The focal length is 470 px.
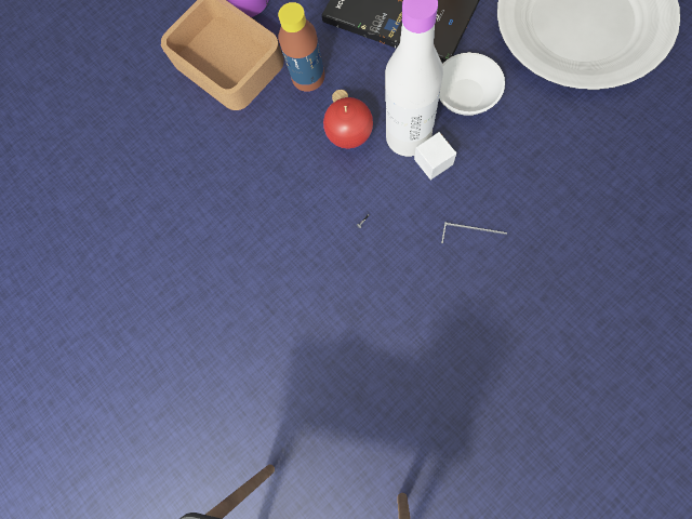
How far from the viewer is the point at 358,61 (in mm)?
658

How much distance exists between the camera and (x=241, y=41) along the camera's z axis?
67.8 cm

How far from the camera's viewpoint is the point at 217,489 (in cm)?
54.4

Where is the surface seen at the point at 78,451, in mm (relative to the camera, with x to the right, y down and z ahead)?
(-324, 232, 568)

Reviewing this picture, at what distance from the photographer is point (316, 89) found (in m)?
0.65

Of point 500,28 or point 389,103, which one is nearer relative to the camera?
point 389,103

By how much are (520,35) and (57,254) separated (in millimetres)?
688

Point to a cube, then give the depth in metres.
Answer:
(435, 156), 0.577 metres

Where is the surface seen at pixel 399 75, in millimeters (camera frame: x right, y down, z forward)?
(54, -184, 470)

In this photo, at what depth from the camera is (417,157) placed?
598 millimetres

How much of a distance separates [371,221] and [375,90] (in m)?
0.19

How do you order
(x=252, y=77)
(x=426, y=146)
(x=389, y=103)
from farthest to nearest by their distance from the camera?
(x=252, y=77), (x=426, y=146), (x=389, y=103)

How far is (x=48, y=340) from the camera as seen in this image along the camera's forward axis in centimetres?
60.4

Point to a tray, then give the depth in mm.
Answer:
[223,52], 677 mm

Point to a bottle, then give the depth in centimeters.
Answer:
(301, 48), 56.9 centimeters

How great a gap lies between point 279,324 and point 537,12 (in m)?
0.55

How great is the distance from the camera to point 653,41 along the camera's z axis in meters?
0.61

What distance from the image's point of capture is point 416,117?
0.52m

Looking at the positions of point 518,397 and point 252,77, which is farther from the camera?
point 252,77

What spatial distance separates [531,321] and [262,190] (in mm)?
376
